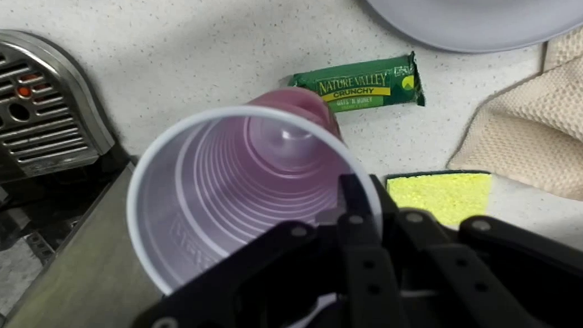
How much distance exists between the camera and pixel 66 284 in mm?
307

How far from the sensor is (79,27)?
0.373m

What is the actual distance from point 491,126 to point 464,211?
0.108m

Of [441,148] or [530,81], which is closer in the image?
[530,81]

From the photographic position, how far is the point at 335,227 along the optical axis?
130 millimetres

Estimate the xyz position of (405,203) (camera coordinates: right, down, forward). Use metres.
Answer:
(0.128, 0.045, 0.464)

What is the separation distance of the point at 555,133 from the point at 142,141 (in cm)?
41.7

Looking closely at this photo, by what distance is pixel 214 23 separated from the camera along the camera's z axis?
1.188 ft

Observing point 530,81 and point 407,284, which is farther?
point 530,81

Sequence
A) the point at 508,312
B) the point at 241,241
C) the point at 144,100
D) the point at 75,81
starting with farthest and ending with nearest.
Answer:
the point at 144,100 → the point at 75,81 → the point at 241,241 → the point at 508,312

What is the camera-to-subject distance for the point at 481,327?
0.077 meters

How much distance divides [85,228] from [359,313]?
0.322m

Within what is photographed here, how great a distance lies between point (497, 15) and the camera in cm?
33.8

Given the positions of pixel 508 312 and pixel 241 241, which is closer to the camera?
pixel 508 312

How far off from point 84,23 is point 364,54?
25.5 cm

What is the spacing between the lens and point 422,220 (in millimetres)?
127

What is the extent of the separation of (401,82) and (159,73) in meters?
0.228

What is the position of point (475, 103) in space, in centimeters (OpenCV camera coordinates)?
(17.5, -5.8, 39.1)

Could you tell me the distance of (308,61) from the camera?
14.83 inches

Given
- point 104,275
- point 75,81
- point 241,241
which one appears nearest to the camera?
point 241,241

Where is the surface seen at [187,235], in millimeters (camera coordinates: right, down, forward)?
(-47, 32, 183)

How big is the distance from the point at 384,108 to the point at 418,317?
329mm

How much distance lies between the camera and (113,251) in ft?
1.171
